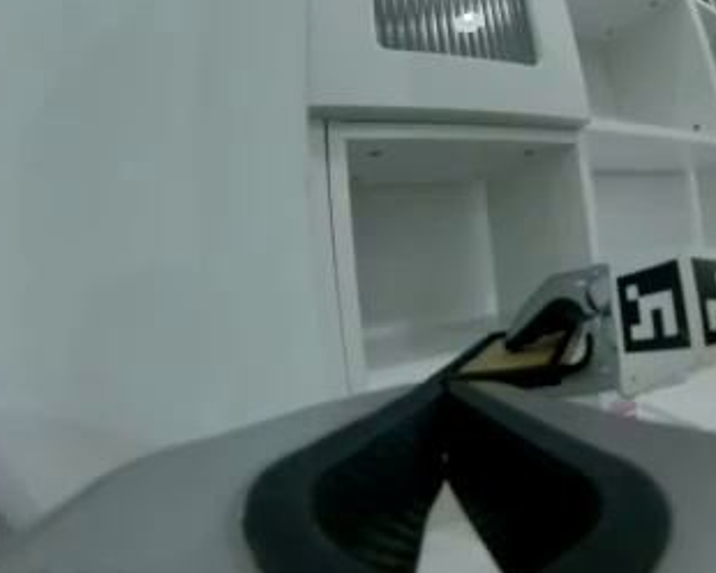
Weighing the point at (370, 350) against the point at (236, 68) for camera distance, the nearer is the point at (236, 68).
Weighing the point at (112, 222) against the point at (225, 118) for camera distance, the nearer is the point at (225, 118).
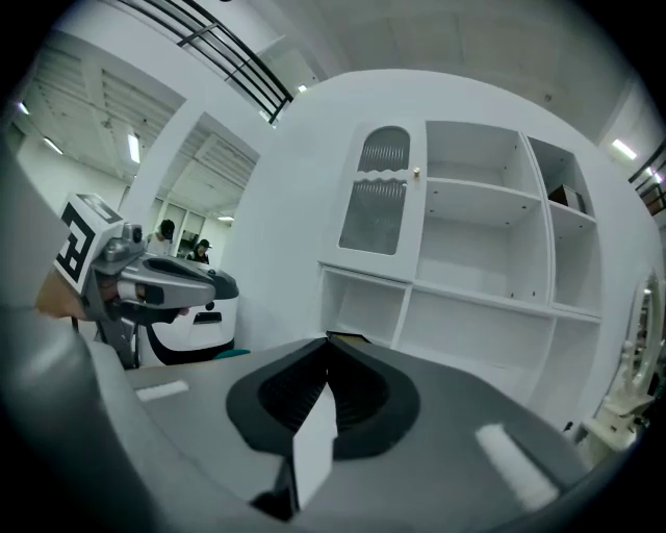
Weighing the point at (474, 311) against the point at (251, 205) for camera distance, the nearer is the point at (474, 311).
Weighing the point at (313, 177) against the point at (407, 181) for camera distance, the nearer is the point at (407, 181).
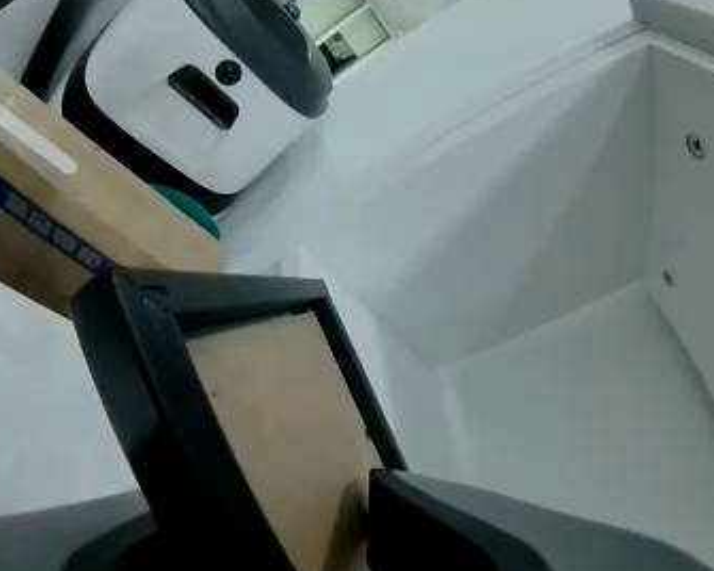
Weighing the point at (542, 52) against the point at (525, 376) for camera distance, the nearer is the point at (525, 376).
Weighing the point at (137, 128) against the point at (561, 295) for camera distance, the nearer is the point at (561, 295).
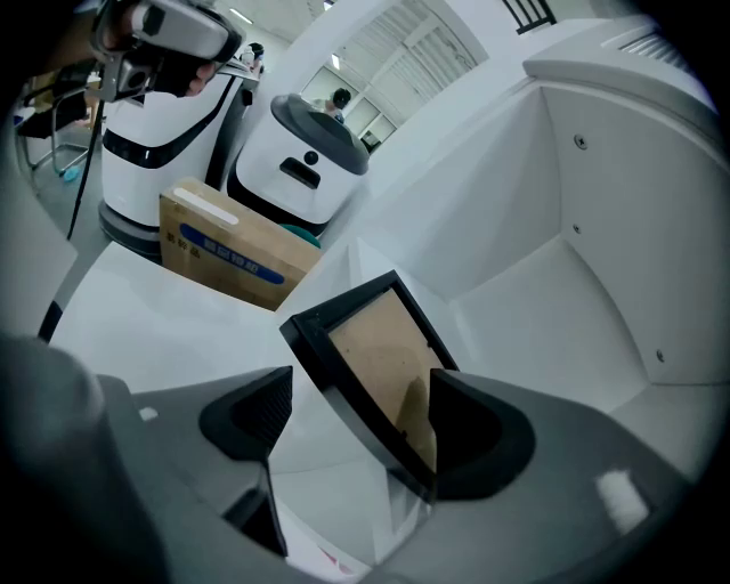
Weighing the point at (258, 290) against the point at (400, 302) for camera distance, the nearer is the point at (400, 302).
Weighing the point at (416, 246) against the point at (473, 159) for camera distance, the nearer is the point at (473, 159).
